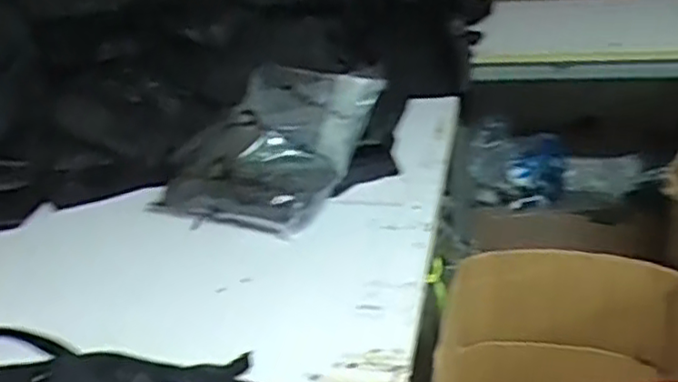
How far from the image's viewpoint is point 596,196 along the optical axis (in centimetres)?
195.7

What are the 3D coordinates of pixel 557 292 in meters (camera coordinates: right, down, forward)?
(0.405, 0.188, 1.251)

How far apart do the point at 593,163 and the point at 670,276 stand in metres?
0.995

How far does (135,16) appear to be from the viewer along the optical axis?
3.833ft

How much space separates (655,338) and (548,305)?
0.228 meters

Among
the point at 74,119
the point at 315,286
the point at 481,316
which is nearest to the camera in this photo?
the point at 315,286

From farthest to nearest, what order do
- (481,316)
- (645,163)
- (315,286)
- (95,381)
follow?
(645,163) > (481,316) > (315,286) > (95,381)

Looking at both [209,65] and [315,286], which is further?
[209,65]

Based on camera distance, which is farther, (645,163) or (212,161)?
(645,163)

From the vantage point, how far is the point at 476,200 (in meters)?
1.972

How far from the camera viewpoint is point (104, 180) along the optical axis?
1.109 metres

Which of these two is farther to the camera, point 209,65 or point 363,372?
point 209,65

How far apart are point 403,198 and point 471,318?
1.468ft

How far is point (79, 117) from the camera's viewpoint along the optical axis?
1.146 m

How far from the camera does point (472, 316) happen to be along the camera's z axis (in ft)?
4.331

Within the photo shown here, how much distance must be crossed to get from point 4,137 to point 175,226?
0.410m

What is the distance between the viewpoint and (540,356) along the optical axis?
1371mm

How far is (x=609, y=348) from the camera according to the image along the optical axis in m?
1.343

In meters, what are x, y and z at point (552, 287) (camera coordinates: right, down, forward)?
(0.393, 0.179, 1.245)

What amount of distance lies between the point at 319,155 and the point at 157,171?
285 mm

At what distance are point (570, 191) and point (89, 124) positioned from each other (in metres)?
1.436

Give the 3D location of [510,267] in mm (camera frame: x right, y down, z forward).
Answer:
(309, 138, 1216)

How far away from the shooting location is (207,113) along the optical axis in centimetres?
113.7
